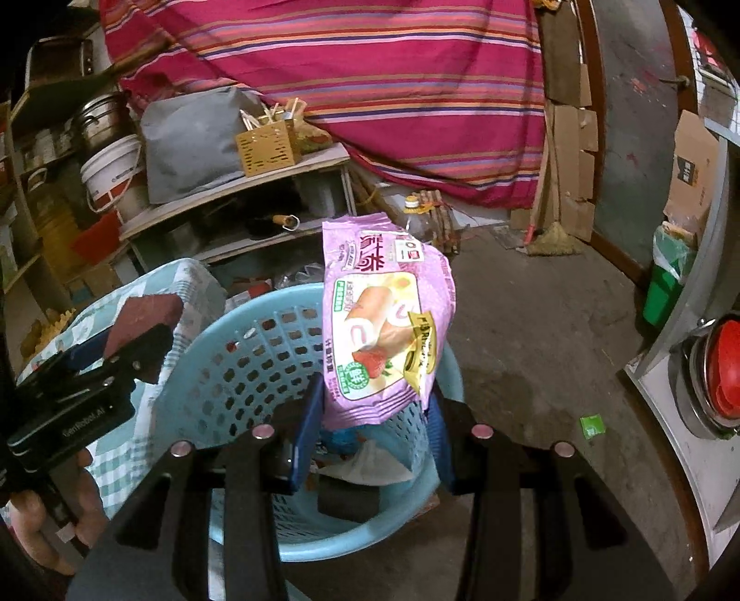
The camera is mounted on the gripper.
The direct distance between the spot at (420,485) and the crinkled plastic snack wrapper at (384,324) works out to 9.4 cm.
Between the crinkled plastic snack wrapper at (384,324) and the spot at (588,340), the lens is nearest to the crinkled plastic snack wrapper at (384,324).
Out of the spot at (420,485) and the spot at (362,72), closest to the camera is the spot at (420,485).
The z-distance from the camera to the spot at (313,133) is 77.9 cm.
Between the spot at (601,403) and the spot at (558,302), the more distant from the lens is the spot at (558,302).
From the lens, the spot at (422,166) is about 104.9 cm away.
